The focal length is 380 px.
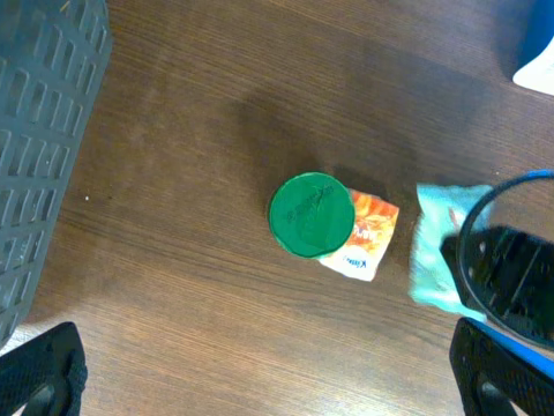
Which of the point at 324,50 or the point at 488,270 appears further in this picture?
the point at 324,50

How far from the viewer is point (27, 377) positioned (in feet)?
0.25

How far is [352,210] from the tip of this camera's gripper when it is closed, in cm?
20.3

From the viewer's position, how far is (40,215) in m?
0.31

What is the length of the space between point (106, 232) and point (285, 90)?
0.726 feet

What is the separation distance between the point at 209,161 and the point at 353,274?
0.17 m

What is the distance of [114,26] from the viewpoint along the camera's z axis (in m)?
0.36

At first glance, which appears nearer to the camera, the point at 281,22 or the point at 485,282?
the point at 485,282

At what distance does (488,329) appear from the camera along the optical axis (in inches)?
3.36

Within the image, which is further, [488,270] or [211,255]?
[211,255]

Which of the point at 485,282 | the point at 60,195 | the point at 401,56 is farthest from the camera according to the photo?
the point at 401,56

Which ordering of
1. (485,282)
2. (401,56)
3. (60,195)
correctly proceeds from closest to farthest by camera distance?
1. (485,282)
2. (60,195)
3. (401,56)

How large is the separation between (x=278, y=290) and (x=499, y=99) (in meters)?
0.29

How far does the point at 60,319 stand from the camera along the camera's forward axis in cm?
35.5

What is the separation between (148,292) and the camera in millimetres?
360

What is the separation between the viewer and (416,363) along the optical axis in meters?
0.38

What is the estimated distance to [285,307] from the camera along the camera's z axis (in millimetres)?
368

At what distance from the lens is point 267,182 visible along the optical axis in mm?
366

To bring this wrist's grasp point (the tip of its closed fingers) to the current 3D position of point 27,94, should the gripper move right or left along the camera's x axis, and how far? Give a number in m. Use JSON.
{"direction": "left", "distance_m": 0.153}

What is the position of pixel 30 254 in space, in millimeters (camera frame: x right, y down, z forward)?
(-211, 40, 315)

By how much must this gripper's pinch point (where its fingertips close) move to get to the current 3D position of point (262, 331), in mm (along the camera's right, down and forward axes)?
(-12, 87, 272)

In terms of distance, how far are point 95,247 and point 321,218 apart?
22.3 centimetres

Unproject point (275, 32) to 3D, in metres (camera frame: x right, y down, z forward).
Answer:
(-0.002, -0.171, 0.365)

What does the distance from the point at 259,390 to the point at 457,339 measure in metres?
0.32

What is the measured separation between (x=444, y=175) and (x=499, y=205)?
0.06 metres

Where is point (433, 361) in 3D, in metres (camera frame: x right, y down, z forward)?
(0.157, 0.154, 0.377)

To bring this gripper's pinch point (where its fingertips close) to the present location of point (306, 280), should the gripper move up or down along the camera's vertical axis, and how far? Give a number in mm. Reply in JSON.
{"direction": "down", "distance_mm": 37}
